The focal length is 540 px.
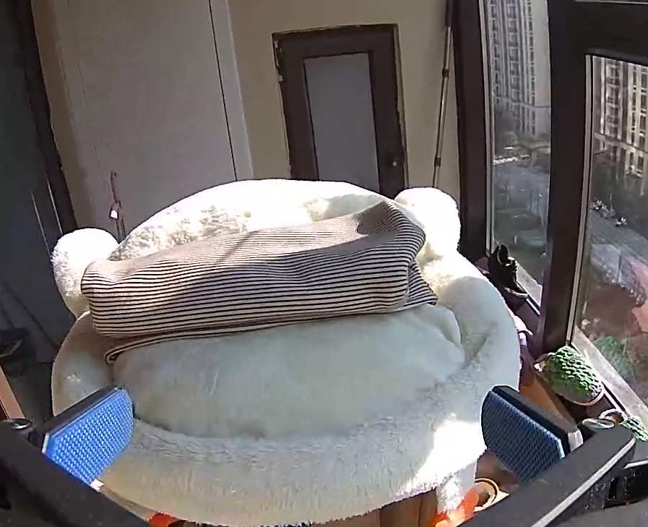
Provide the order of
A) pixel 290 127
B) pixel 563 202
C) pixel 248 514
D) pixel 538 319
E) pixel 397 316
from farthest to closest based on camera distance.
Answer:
pixel 290 127 → pixel 538 319 → pixel 563 202 → pixel 397 316 → pixel 248 514

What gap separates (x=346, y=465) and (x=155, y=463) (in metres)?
0.134

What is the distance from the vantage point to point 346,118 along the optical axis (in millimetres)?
1960

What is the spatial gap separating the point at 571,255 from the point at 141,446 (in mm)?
1347

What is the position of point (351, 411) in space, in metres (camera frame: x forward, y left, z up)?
(0.383, -0.020, -0.108)

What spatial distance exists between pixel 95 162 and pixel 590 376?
1.782 meters

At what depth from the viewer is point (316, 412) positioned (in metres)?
0.379

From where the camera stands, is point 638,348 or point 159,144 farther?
point 159,144

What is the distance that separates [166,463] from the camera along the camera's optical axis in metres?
0.349

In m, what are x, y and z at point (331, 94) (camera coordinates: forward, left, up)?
(1.910, -0.032, 0.618)

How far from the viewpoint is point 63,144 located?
1786 millimetres

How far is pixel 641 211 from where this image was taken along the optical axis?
3.630 ft

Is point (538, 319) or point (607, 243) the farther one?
point (538, 319)

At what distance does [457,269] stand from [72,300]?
0.453 meters

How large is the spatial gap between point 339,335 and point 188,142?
1.595 m

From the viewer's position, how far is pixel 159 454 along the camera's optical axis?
35.3 centimetres

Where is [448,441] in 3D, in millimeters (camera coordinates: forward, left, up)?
(387, -96, -135)

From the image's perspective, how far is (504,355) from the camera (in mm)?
461

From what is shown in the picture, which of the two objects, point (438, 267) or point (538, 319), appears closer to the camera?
point (438, 267)

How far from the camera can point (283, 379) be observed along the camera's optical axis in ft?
1.283

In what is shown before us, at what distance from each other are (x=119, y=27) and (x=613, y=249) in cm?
170.5

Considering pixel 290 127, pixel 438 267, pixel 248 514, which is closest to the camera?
pixel 248 514

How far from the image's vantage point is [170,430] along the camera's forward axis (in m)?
0.378
